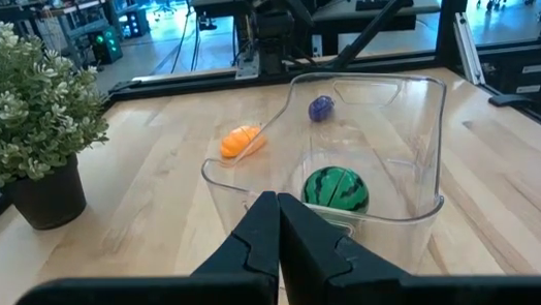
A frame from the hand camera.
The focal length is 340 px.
measured depth of the surface at x=229, y=2:
112.9 centimetres.
viewer distance to the surface at x=448, y=260:
29.7 centimetres.
the surface at x=113, y=31 vs the surface at x=162, y=158 depth delta:
380.2 centimetres.
closer to viewer the surface at x=417, y=192 vs the surface at x=26, y=141:
The surface at x=26, y=141.
the surface at x=407, y=127 camera distance:
50.7 centimetres.
the surface at x=407, y=127 to the surface at x=229, y=2 dist:
85.3 centimetres.
direct distance the surface at x=162, y=158–the surface at x=417, y=192:
35.1 centimetres.
